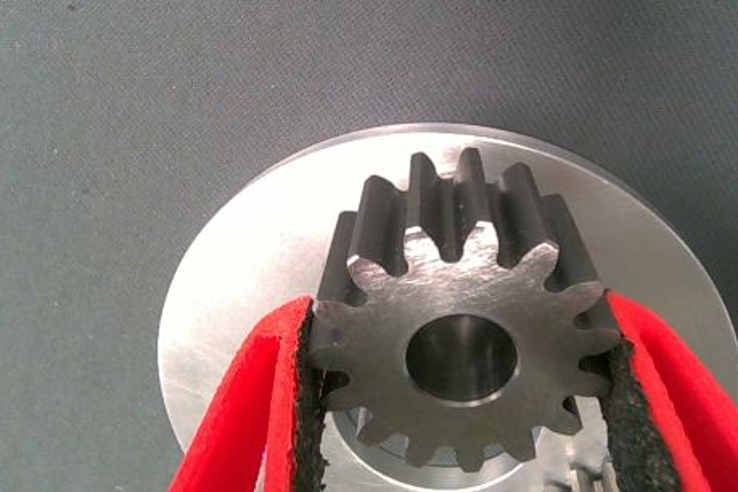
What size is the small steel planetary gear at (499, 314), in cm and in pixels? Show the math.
True size: about 3.9 cm
Endpoints: (321, 289), (617, 331)
Size in pixels = sqrt((617 - 321)^2 + (331 - 289)^2) = 299 px
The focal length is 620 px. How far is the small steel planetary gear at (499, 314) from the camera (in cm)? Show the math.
Distance from the camera = focal length * true size / size in pixels = 620 * 3.9 / 299 = 8.1 cm
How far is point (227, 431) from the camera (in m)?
0.071
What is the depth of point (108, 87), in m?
0.134
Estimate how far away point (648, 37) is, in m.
0.117
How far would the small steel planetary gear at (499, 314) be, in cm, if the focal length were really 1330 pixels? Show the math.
Distance from the camera = focal length * true size / size in pixels = 1330 * 3.9 / 299 = 17.3 cm
